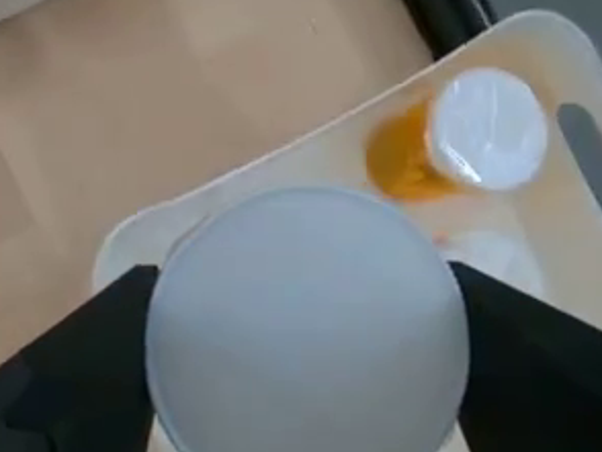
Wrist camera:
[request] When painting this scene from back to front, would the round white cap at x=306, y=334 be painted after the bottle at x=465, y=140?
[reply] yes
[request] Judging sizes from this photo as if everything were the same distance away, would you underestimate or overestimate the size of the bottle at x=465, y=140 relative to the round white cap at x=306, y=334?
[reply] underestimate
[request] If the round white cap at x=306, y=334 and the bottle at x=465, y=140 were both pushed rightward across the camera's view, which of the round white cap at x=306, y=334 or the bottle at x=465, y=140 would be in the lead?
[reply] the bottle
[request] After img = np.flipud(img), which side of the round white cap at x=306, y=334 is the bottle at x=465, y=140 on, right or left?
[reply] right
